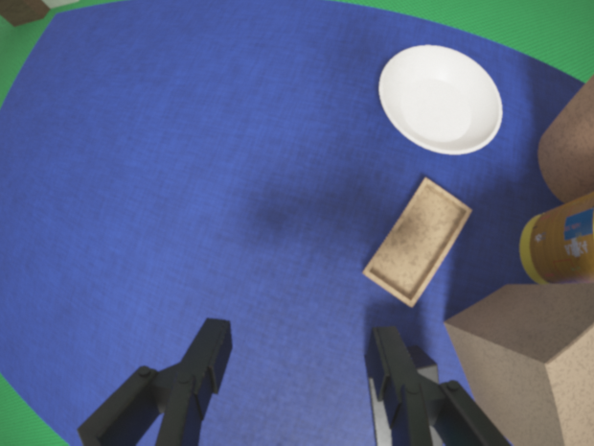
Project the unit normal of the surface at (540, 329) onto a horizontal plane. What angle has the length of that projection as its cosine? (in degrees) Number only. 0
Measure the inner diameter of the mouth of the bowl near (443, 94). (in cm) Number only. 9
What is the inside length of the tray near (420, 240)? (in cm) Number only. 7
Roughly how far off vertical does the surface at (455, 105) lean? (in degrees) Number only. 90
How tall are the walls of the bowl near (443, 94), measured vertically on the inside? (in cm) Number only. 2
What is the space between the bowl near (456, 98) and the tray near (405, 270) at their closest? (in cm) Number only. 2
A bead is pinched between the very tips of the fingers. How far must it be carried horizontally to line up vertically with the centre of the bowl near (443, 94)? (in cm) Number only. 18
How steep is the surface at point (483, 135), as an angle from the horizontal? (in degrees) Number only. 55
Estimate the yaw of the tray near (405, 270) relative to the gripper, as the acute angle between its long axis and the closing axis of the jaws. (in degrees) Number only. 56
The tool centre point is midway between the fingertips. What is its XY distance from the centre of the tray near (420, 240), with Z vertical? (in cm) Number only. 9
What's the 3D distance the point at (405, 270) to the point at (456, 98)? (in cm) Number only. 14
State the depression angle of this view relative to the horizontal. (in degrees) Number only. 76
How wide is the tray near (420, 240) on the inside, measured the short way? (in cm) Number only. 3
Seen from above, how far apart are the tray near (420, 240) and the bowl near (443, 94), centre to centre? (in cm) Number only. 11
